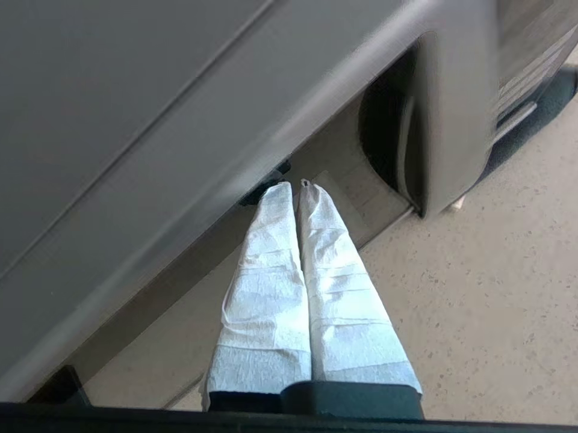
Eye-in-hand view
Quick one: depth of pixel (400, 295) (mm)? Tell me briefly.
Around 348mm.
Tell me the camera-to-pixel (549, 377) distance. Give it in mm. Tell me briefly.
Looks like 311mm.
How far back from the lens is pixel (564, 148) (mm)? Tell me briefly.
The camera is 338mm from pixel (564, 148).
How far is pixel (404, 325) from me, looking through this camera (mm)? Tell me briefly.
Roughly 343mm from the viewpoint.
